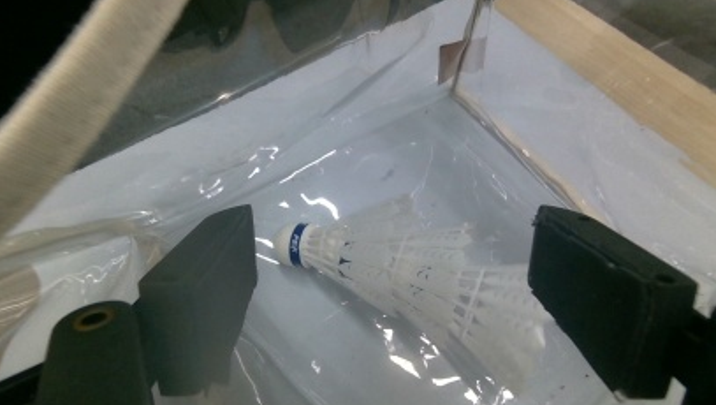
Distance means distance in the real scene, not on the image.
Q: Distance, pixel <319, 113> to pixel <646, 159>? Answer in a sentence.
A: A straight line from pixel <319, 113> to pixel <646, 159> would be 231mm long.
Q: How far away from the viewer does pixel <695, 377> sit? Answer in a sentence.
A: By my estimate, pixel <695, 377> is 61mm from the camera.
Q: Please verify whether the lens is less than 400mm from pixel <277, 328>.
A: Yep.
